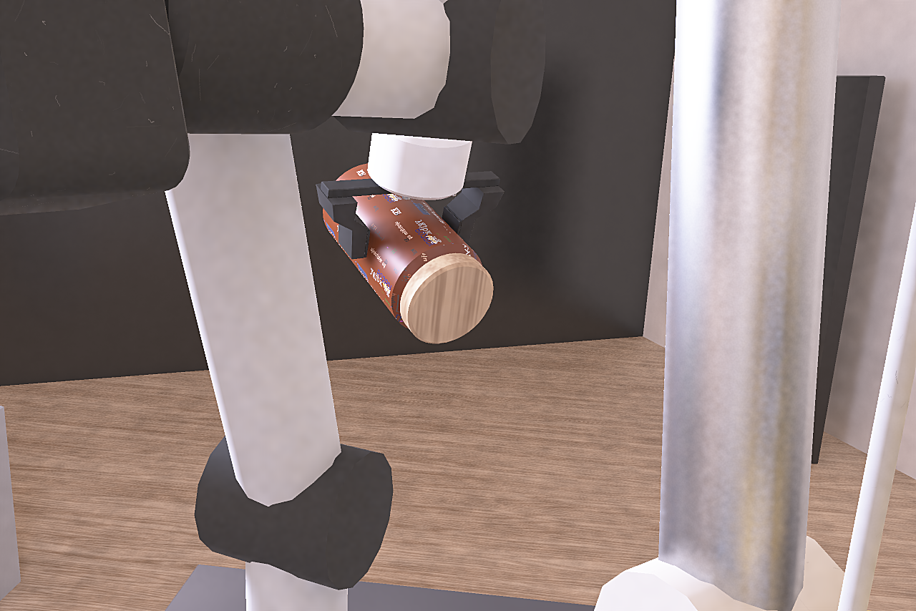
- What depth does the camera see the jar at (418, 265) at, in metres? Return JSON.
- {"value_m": 0.53}
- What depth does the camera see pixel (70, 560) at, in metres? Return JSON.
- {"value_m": 2.15}
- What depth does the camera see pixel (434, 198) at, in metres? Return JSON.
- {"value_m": 0.54}
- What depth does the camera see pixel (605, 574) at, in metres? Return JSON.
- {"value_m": 2.21}
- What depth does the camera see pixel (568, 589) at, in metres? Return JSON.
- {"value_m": 2.14}
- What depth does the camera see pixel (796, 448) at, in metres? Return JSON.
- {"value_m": 0.35}
